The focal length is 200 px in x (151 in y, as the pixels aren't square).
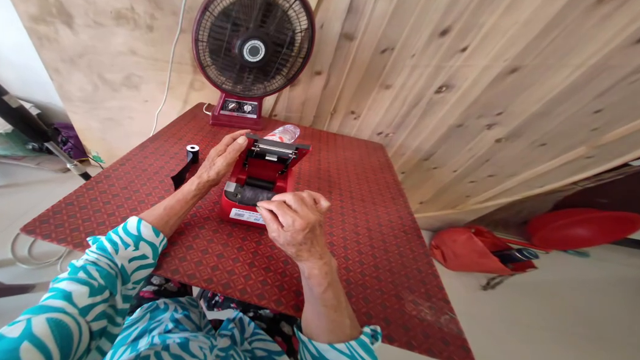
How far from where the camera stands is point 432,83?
912 millimetres

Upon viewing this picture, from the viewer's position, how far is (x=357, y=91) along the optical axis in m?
0.860

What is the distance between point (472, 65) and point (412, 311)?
97.3cm

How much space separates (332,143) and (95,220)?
713 millimetres

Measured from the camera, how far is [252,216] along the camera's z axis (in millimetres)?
313

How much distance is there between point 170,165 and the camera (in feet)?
1.219

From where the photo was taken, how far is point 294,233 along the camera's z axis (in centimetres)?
24.7

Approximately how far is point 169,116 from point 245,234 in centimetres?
84.9

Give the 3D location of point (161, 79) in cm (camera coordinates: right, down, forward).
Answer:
(-61.8, -56.1, 63.0)

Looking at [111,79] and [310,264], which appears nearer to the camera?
[310,264]

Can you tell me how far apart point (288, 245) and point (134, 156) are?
43.9cm

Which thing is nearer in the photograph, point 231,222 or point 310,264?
point 310,264

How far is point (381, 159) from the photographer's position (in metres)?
0.783

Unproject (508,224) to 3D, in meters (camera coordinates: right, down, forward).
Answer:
(1.367, 0.475, 2.304)

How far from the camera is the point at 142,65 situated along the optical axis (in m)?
0.577

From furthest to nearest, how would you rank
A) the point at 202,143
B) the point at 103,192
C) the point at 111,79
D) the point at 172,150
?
the point at 111,79 → the point at 202,143 → the point at 172,150 → the point at 103,192

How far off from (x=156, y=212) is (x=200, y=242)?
112 mm

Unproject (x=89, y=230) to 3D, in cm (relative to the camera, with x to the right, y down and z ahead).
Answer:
(-36.2, 11.3, 20.2)

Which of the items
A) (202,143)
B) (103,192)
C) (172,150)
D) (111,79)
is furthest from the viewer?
(111,79)

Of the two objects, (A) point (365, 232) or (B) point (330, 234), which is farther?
(A) point (365, 232)

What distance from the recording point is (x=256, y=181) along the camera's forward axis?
1.282 ft

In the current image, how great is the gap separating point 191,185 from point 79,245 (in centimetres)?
22.1

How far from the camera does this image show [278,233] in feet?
0.843
